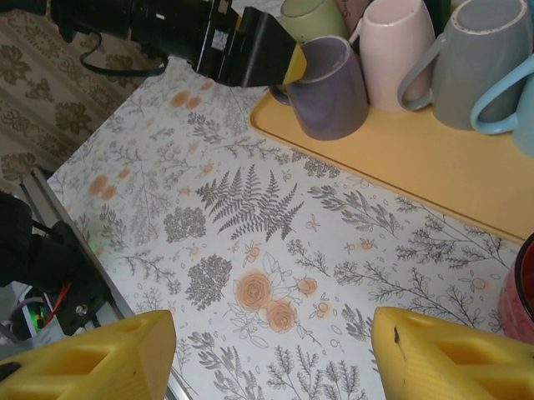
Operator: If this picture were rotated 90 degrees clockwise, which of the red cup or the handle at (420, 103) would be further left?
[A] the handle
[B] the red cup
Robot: [B] the red cup
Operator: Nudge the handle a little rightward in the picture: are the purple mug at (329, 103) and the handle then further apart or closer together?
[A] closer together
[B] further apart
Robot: [B] further apart
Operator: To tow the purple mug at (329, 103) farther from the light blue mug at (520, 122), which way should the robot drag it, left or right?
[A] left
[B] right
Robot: [A] left
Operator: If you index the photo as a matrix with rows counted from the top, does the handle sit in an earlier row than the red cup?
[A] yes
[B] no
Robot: [A] yes
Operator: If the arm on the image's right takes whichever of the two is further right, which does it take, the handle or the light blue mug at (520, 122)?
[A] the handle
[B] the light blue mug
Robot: [B] the light blue mug
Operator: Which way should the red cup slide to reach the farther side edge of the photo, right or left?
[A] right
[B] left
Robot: [B] left
